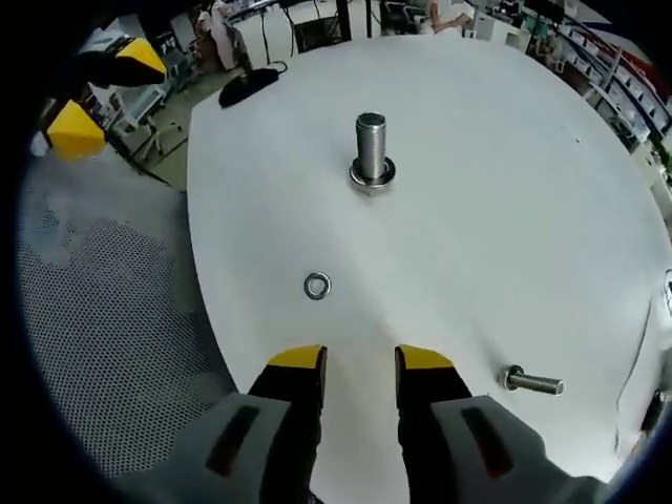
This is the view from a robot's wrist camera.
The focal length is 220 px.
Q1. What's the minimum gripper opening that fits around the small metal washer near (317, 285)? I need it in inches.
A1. 0.8 inches

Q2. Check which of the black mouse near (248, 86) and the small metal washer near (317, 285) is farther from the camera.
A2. the black mouse

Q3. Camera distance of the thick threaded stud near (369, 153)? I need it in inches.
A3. 5.5 inches

